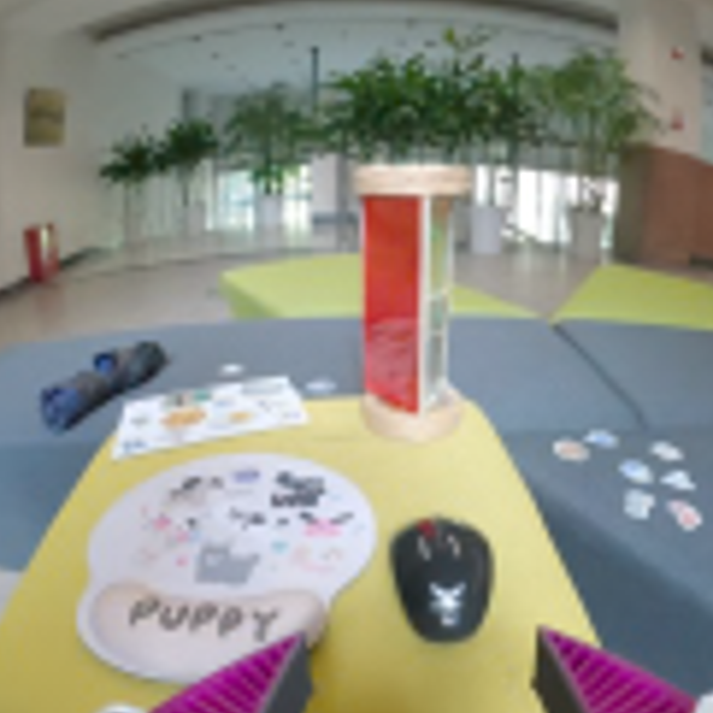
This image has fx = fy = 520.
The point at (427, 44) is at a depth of 530.8 centimeters.
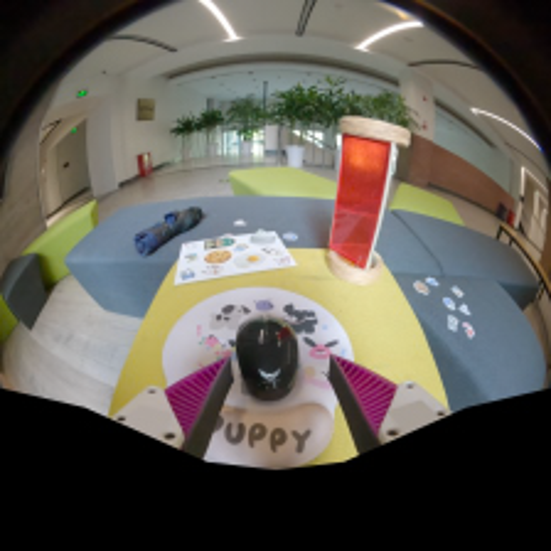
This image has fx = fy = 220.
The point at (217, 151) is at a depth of 502.9 centimeters.
